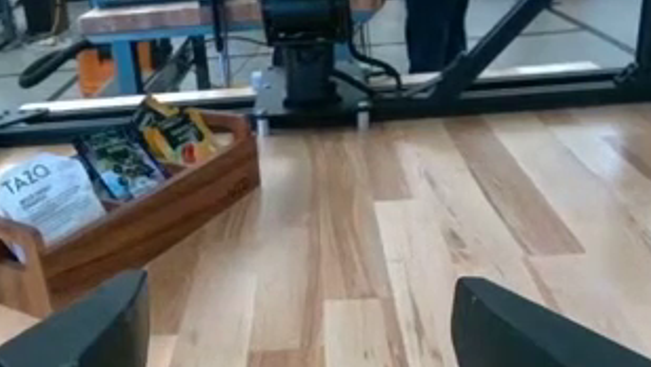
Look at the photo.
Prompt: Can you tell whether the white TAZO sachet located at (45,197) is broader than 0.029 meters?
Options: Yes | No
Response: Yes

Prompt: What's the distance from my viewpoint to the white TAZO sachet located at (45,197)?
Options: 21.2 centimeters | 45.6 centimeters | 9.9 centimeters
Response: 45.6 centimeters

